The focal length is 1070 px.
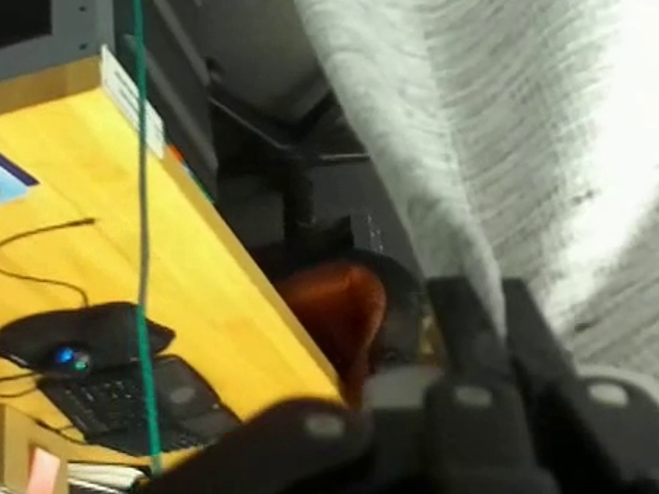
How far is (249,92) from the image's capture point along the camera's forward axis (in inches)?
95.79

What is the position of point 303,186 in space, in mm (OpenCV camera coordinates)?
(-63, -144, 2530)

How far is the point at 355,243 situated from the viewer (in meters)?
3.020

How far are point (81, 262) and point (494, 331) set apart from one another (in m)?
1.279

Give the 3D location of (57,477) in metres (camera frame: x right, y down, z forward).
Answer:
(-0.488, 0.413, 1.916)

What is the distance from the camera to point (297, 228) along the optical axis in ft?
8.277

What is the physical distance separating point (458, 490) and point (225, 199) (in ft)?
8.122

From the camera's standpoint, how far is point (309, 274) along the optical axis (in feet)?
6.961

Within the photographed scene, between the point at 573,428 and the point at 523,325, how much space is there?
0.090ft

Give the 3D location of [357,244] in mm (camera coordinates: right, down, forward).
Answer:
(76, -7, 3024)

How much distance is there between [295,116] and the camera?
99.30 inches

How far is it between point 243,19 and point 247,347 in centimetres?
82.6

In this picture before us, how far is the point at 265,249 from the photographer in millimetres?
2526

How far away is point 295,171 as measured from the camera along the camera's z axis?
2.507 metres

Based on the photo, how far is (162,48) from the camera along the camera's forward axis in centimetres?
138.8

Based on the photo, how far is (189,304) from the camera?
1.531 metres

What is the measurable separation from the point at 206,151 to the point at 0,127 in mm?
463
